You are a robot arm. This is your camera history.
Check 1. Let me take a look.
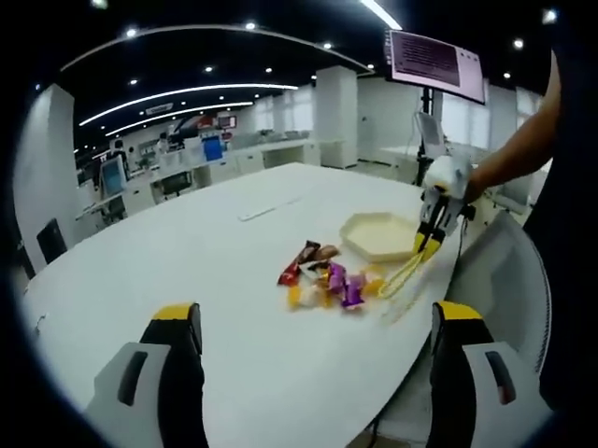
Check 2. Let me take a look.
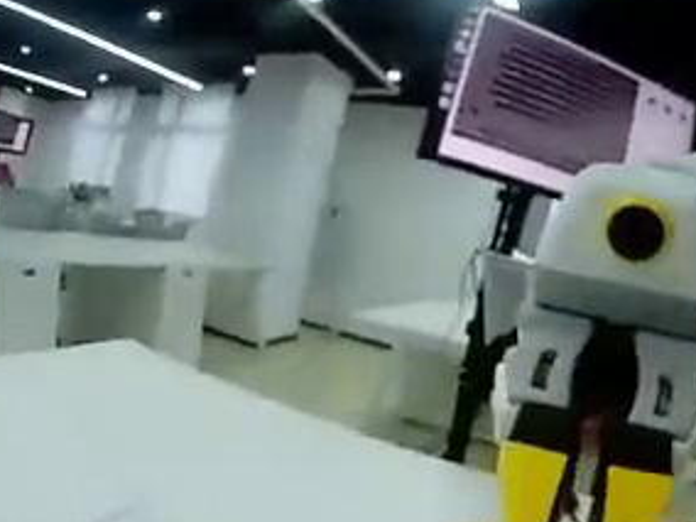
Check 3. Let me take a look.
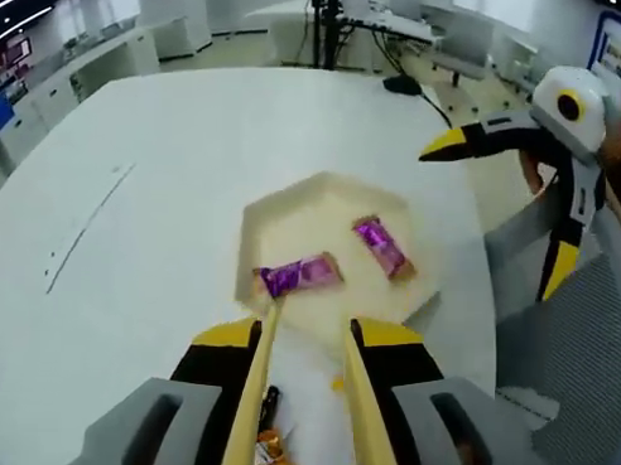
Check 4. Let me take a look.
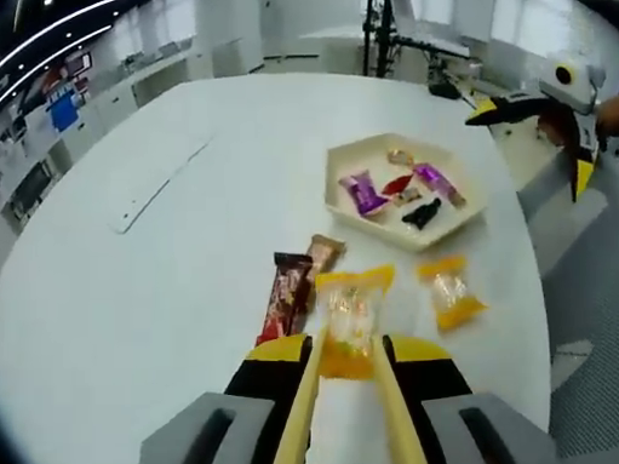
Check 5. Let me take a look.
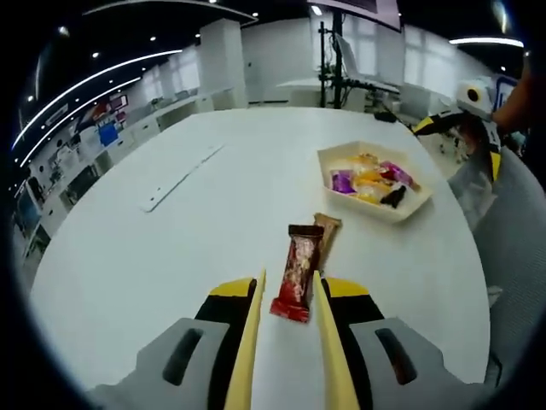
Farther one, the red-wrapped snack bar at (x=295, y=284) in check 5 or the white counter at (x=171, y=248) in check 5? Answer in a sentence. I think the white counter.
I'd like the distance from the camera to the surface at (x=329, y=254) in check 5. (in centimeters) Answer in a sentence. It's roughly 19.8cm from the lens.
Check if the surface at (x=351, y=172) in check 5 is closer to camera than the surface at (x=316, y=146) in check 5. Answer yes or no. Yes.
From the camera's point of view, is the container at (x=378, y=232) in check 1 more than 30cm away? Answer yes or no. Yes.
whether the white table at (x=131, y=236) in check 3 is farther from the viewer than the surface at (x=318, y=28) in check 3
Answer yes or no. No.
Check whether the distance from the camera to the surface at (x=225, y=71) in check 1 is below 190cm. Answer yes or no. No.
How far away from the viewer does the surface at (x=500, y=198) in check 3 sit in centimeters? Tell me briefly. 138.6cm or so.
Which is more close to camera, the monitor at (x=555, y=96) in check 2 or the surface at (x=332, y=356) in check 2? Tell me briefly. The monitor at (x=555, y=96) in check 2, I think.
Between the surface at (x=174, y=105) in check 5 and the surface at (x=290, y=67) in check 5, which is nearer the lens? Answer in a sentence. The surface at (x=174, y=105) in check 5 is closer to the camera.
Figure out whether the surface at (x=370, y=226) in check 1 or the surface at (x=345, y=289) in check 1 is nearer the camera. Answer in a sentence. It looks like the surface at (x=345, y=289) in check 1 is nearer.
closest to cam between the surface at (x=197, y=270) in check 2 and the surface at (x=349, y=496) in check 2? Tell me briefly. Going with the surface at (x=349, y=496) in check 2.
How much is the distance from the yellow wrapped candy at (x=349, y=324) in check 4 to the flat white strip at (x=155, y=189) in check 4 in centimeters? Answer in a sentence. It's about 41.0cm.
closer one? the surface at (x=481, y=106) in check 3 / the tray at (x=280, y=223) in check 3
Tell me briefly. Going with the tray at (x=280, y=223) in check 3.
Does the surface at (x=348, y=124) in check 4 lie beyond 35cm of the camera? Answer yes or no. Yes.
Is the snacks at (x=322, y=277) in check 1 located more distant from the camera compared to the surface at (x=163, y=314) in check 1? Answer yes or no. Yes.
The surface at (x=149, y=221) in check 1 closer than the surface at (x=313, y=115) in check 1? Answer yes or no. Yes.
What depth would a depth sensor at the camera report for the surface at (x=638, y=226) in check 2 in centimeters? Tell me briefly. Looks like 17.6cm.
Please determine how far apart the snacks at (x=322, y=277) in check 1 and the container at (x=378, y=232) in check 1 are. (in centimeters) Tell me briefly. 23.6cm or so.
